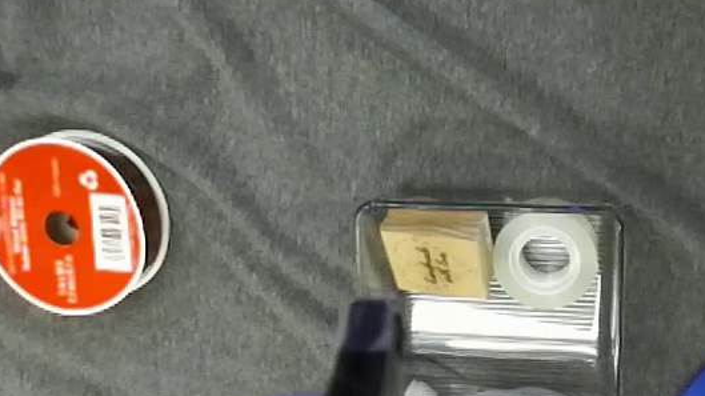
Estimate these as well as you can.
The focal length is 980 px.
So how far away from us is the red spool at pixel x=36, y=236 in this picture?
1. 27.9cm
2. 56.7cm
2. 56.7cm
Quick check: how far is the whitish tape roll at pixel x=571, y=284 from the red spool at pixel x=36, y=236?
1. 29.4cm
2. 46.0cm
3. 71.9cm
1. 29.4cm
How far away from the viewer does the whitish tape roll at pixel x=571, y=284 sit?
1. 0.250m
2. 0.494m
2. 0.494m
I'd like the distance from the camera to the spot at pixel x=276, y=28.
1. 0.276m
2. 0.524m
2. 0.524m
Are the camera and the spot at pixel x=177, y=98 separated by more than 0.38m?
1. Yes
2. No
1. Yes
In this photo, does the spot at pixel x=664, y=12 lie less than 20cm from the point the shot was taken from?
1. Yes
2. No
2. No
